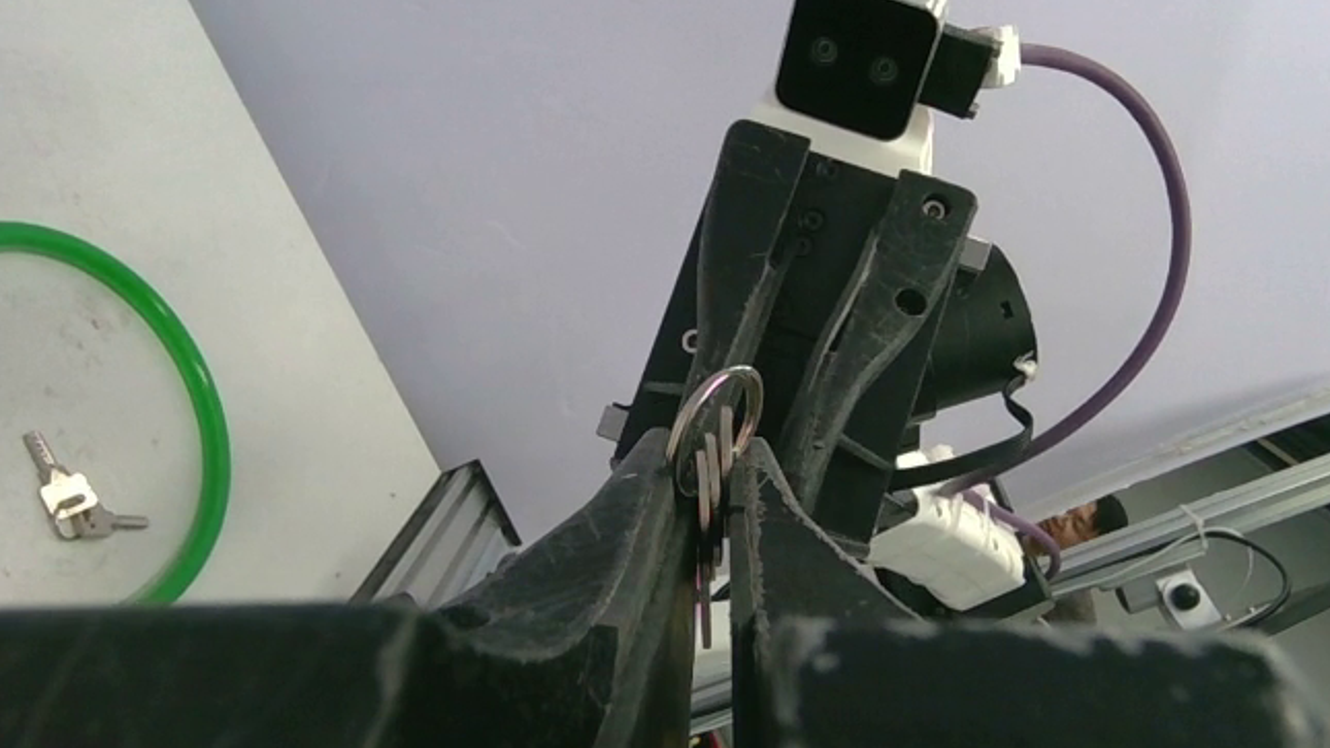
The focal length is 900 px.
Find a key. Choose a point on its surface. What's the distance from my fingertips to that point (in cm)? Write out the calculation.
Where the fingertips would meet: pixel (710, 450), depth ≈ 14.9 cm
Key: pixel (69, 497), depth ≈ 39.5 cm
Forward = object depth - fingertip depth = 39.5 - 14.9 = 24.6 cm
Right of the fingertips ≈ -29.6 cm
Down from the fingertips ≈ 5.0 cm
Distance = √(forward² + right² + down²) = √(24.6² + (-29.6)² + 5.0²) = 38.8 cm
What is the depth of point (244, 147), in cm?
65.3
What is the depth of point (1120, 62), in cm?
79.1
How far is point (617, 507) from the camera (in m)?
0.11
